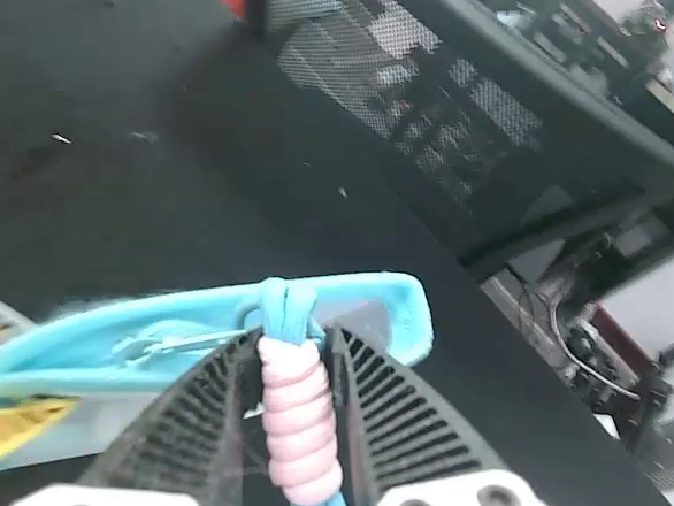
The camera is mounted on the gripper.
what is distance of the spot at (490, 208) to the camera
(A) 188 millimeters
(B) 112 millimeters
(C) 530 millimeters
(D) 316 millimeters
(C) 530 millimeters
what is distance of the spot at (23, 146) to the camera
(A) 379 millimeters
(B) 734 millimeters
(A) 379 millimeters
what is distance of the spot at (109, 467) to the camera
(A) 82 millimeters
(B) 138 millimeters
(A) 82 millimeters
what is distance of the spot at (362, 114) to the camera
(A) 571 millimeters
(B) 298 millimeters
(A) 571 millimeters
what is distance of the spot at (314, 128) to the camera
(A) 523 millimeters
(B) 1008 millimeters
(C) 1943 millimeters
(A) 523 millimeters
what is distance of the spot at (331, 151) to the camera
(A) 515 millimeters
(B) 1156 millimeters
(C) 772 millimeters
(A) 515 millimeters
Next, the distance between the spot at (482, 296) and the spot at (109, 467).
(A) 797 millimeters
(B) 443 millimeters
(B) 443 millimeters
